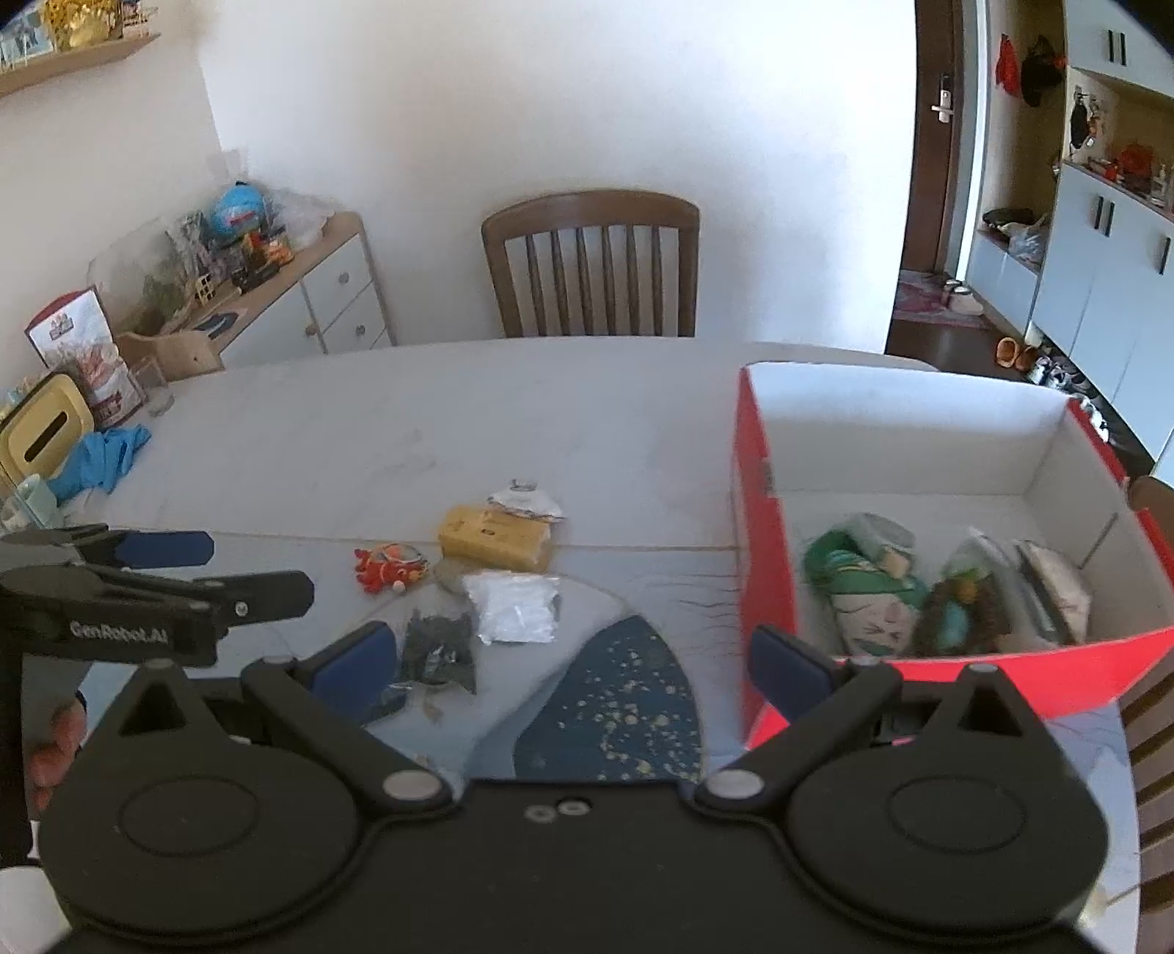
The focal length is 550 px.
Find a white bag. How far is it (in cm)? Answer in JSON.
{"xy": [513, 608], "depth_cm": 31.4}
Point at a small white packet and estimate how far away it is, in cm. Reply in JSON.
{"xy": [524, 503], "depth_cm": 36.5}
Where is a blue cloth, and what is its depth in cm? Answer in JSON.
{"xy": [106, 456], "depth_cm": 51.0}
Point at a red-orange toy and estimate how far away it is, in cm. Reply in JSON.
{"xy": [388, 565], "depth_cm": 36.4}
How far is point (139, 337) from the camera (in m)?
0.66
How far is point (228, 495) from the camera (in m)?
0.47
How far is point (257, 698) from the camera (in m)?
0.07
